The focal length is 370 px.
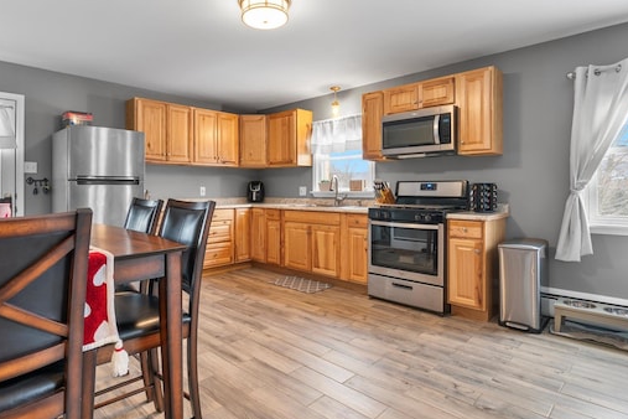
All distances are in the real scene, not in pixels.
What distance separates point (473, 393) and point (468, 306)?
4.24 ft

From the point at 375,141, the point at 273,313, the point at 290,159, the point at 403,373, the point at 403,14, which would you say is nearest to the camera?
the point at 403,373

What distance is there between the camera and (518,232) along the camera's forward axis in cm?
362

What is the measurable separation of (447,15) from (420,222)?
1.71 metres

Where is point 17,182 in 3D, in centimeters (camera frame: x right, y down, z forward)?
(-302, -27, 358)

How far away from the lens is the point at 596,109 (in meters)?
3.11

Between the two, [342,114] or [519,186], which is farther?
[342,114]

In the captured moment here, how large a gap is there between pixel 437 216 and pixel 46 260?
10.1ft

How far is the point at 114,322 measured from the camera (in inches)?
45.2

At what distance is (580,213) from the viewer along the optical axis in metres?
3.18

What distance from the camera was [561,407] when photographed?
2.06m

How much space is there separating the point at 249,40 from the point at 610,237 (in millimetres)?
3363

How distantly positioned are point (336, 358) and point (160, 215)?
1.45m

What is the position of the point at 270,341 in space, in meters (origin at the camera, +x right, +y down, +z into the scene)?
(-0.33, 0.96, 2.76)

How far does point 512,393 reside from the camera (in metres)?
2.17

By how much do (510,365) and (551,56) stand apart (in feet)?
8.49

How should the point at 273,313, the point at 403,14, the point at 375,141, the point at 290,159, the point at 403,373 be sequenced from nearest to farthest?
the point at 403,373 < the point at 403,14 < the point at 273,313 < the point at 375,141 < the point at 290,159

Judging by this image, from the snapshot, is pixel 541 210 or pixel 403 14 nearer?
pixel 403 14

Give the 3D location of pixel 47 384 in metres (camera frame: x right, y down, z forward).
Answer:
(-0.73, 0.48, 0.98)

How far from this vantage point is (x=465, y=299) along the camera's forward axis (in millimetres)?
3359

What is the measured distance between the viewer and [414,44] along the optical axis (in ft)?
11.1

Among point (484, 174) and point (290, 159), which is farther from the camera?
point (290, 159)

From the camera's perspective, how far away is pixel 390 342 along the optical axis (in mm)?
2804
